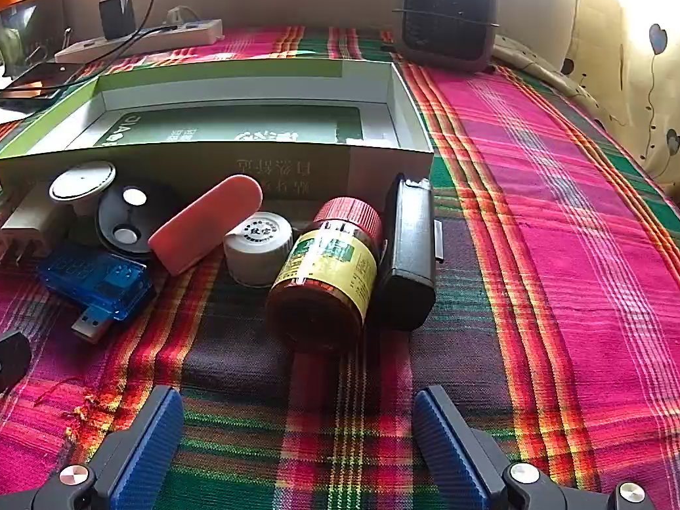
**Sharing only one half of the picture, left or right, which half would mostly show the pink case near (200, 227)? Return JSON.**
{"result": "left"}

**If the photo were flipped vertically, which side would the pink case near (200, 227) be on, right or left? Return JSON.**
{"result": "left"}

